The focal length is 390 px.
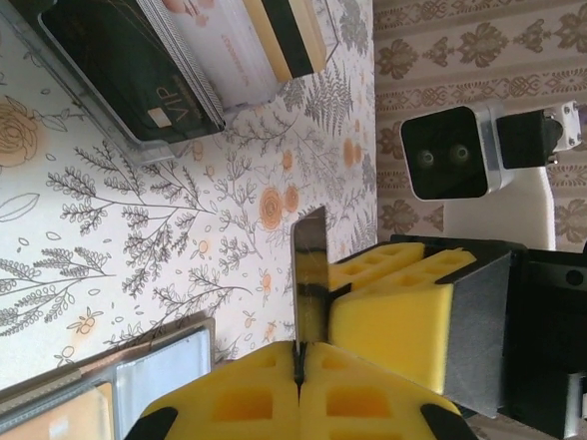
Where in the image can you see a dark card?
[309, 269]

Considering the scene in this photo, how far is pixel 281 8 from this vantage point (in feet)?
0.612

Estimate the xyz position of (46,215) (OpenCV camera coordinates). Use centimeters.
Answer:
(-11.5, -0.2, 17.9)

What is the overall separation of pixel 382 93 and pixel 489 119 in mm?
582

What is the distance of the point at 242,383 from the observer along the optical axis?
0.071m

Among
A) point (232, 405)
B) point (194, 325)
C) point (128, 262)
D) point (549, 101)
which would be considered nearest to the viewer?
point (232, 405)

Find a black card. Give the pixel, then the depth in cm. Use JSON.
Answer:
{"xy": [118, 50], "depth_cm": 17.2}

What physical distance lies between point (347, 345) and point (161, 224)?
0.157 meters

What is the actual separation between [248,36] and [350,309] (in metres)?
0.140

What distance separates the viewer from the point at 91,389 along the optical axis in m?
0.190

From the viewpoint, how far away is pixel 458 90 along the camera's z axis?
0.646 m

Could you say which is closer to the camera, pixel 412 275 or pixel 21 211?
pixel 412 275

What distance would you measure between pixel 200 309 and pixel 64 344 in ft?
0.323

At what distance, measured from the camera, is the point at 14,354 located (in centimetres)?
16.8

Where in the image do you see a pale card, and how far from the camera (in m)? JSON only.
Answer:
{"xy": [218, 30], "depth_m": 0.180}

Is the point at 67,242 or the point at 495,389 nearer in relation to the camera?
the point at 495,389

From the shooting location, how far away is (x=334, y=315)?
127mm

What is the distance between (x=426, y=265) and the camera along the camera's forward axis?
0.144m

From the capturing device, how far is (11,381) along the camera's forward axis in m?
0.167

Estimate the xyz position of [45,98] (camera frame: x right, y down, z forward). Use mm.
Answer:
(-114, -56, 177)
